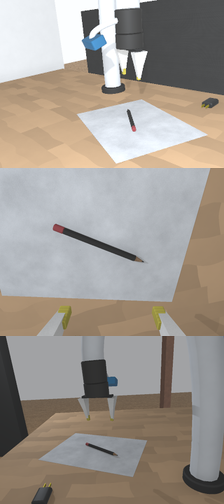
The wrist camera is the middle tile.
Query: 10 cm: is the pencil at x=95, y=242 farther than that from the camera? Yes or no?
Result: Yes
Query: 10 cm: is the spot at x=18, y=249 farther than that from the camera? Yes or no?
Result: Yes
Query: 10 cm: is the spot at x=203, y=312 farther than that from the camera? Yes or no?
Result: Yes
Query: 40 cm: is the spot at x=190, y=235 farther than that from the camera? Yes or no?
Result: No
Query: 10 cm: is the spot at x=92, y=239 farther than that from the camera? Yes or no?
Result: Yes
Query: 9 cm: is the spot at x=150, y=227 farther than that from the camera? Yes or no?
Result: Yes
